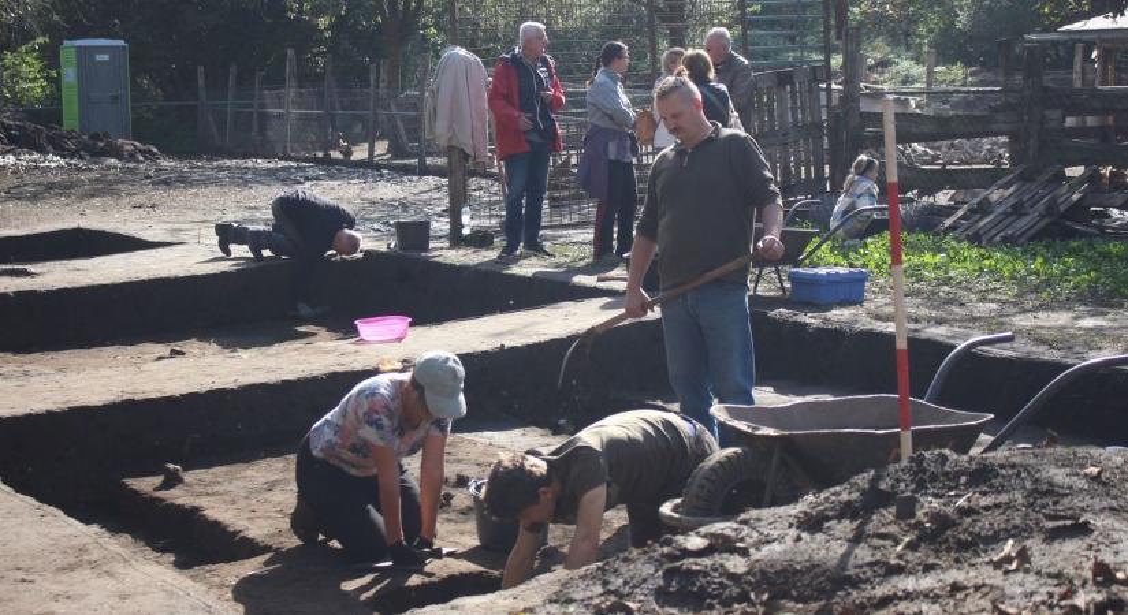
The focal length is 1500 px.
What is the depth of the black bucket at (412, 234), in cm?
1285.2
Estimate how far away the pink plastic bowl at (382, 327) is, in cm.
964.1
